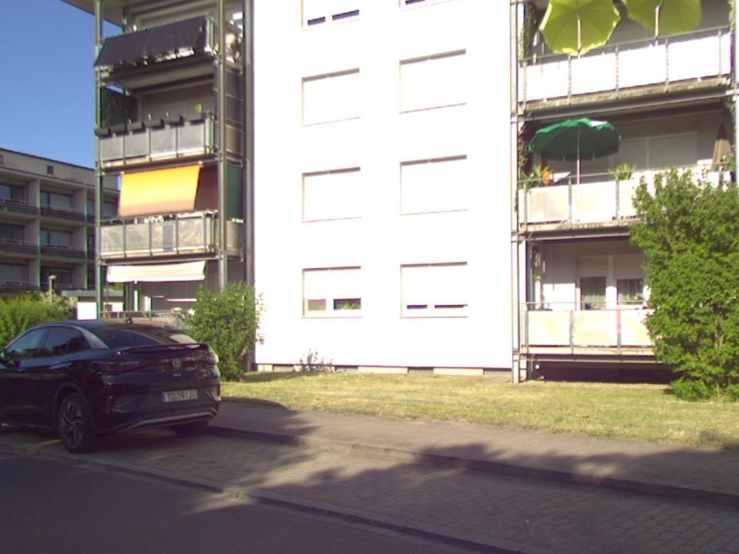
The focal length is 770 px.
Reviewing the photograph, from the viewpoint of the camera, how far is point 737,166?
52.1 ft

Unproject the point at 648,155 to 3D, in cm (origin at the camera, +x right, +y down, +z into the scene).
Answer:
(680, -286, 1865)

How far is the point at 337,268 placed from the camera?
2207cm

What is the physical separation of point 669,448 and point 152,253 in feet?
59.4

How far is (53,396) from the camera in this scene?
31.5 feet

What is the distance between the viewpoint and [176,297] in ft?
83.9

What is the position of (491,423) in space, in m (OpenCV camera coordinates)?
(1.59, 1.85, 9.89)

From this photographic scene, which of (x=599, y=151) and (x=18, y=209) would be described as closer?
(x=599, y=151)

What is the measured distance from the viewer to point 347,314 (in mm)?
22089

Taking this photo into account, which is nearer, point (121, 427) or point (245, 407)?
point (121, 427)

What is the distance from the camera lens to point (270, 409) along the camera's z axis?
1243 cm

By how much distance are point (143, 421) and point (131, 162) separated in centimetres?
1814

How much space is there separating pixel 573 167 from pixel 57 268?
161 feet

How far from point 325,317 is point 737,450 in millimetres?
15577

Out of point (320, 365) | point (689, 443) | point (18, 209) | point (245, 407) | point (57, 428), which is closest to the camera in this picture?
point (689, 443)

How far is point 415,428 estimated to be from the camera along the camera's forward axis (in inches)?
386

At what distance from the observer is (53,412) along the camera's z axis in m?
9.65

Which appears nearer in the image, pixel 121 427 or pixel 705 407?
pixel 121 427

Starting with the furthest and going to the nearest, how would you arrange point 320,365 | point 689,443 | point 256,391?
point 320,365
point 256,391
point 689,443

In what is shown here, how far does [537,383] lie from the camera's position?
18.5 m

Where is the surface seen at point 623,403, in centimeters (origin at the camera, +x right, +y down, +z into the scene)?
(407, 197, 1209)

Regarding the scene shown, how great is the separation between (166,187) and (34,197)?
125ft

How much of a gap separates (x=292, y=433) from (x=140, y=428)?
187cm
